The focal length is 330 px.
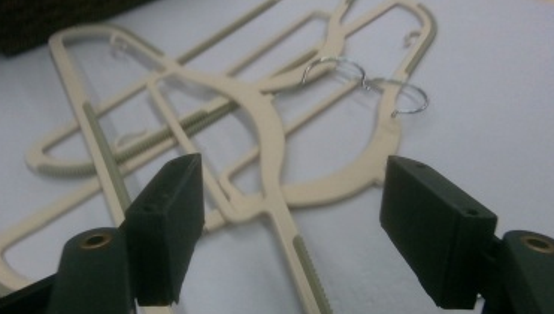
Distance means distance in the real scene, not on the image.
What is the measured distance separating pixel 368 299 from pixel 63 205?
0.189 m

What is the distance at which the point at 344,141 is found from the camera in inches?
9.04

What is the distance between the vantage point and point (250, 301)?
0.543ft

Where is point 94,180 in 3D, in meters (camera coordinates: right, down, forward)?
(-0.123, 0.016, 0.213)

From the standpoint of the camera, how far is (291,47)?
302 mm

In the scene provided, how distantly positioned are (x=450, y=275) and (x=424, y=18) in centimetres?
31.4

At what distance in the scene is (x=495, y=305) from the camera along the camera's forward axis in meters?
0.066

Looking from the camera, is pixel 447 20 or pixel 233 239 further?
pixel 447 20

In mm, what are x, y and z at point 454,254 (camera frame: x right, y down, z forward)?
(38, 21, 72)

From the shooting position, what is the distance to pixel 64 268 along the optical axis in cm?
5.7

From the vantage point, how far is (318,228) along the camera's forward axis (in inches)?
7.45

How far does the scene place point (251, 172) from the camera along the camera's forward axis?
21.5 cm

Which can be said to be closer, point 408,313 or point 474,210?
point 474,210

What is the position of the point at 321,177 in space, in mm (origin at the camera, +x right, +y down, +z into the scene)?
(29, 13, 211)

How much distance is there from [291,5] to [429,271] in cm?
33.4

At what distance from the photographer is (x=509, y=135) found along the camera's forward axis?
0.751 feet

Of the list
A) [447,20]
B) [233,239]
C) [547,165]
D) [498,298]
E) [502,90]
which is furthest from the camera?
[447,20]

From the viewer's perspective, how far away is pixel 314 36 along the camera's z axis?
312 millimetres

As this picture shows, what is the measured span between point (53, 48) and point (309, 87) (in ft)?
0.842

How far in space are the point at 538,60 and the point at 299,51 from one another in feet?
0.654

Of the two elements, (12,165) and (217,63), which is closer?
(12,165)

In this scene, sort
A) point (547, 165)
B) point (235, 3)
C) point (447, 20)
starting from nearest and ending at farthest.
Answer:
point (547, 165), point (447, 20), point (235, 3)

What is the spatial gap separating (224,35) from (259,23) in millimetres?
39
